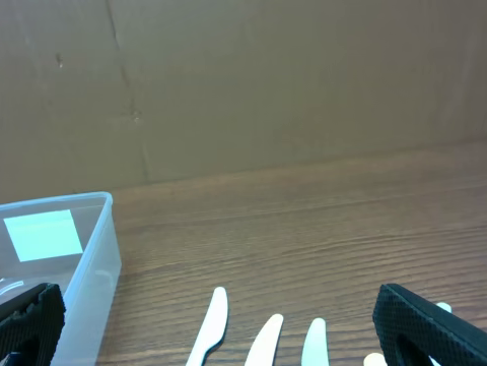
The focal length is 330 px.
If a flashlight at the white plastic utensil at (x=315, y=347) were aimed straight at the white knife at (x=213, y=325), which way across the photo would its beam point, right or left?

left

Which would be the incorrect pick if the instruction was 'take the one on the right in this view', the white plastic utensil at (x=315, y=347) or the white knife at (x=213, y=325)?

the white knife

